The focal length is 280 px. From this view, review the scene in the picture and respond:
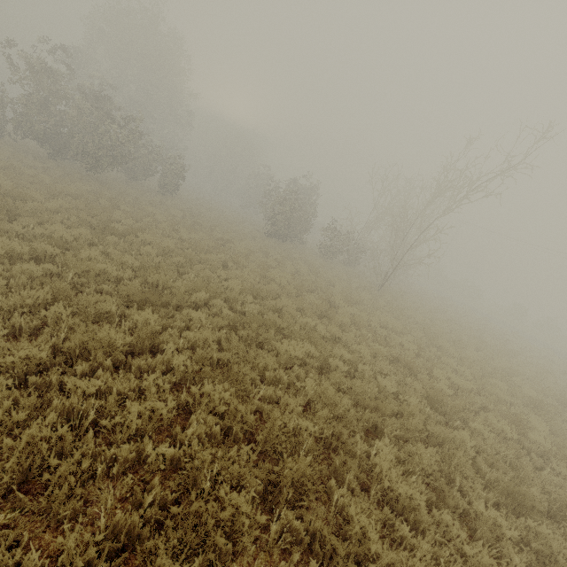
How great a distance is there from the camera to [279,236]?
83.0ft

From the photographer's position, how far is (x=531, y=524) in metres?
4.66

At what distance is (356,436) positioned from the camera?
215 inches

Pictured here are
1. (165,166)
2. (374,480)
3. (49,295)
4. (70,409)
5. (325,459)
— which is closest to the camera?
(70,409)

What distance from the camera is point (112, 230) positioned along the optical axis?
35.4 feet

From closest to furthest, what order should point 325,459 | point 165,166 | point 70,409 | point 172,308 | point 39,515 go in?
point 39,515
point 70,409
point 325,459
point 172,308
point 165,166

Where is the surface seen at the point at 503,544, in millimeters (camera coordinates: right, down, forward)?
(3276, 3883, 4219)

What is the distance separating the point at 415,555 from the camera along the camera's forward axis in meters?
3.74

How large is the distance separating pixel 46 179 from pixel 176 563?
1844 cm

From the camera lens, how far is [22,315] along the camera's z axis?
4930 mm

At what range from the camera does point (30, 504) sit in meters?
2.96

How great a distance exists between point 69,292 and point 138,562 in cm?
512

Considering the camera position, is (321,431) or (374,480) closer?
(374,480)

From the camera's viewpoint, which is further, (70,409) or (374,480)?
(374,480)

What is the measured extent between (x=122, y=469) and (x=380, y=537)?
365cm

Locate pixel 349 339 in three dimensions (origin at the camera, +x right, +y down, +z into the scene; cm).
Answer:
(222, 189, 952)

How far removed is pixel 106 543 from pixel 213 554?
39.9 inches

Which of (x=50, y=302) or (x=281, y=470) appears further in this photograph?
(x=50, y=302)

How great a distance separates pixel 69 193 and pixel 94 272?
999 cm

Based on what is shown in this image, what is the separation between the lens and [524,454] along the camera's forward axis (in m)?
7.51

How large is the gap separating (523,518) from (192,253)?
38.8 feet

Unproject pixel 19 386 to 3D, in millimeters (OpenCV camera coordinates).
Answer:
(-3831, 1500, 4121)
